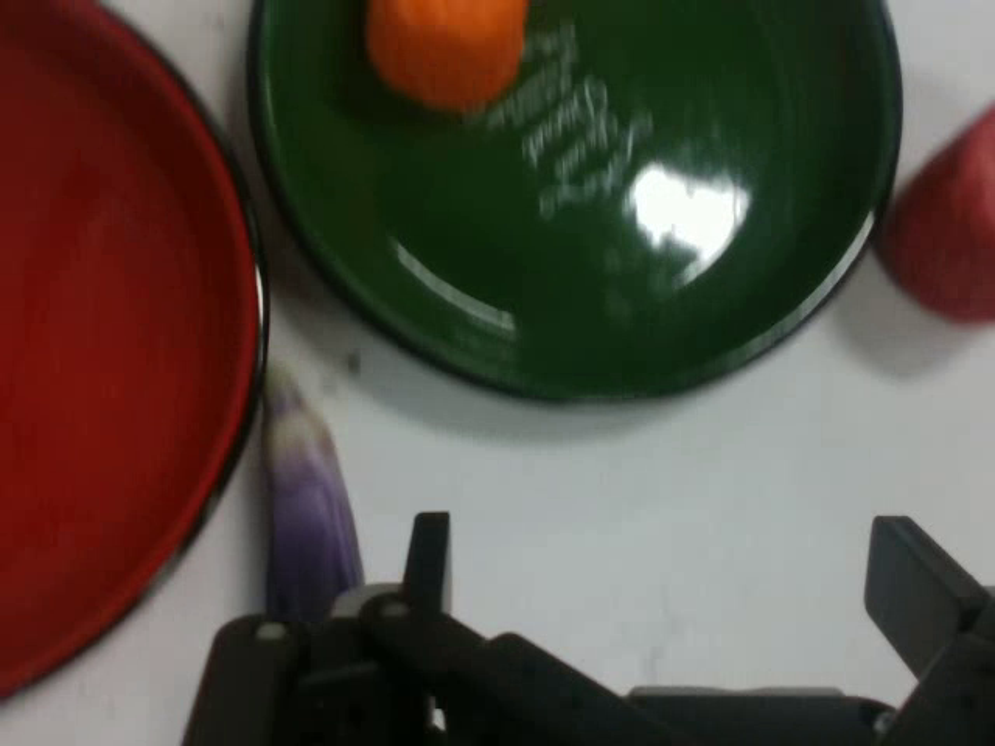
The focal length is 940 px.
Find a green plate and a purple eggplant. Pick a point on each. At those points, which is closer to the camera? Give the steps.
Green plate: at (610, 233), depth ≈ 34.3 cm
Purple eggplant: at (316, 563), depth ≈ 28.8 cm
Compare the depths: 28.8 < 34.3
Answer: purple eggplant
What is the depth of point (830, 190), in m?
0.339
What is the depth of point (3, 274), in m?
0.324
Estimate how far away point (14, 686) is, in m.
0.275
